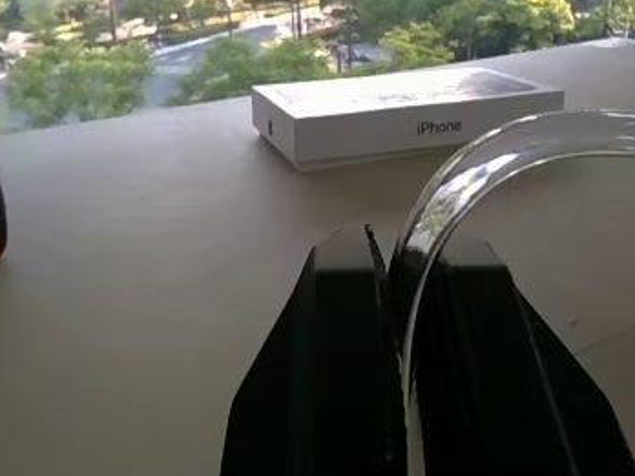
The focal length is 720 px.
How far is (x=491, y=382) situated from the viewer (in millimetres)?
66

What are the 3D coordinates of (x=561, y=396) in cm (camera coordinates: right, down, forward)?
(2.3, 1.5, 6.8)

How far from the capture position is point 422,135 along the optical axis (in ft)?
1.321

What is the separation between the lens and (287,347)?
73mm

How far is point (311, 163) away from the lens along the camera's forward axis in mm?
395

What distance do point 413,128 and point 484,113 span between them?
0.046 metres

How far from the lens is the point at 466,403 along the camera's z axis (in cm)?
6.5

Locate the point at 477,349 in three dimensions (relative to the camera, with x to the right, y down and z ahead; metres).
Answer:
(0.015, 0.010, 0.069)

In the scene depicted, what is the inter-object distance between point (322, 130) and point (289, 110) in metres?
0.025

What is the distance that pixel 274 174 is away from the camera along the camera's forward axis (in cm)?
39.3

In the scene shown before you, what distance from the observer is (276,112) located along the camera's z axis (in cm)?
41.5

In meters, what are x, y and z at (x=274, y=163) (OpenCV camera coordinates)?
(-0.023, -0.043, 0.409)

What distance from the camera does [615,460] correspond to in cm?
6.4

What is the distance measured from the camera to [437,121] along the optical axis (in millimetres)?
403
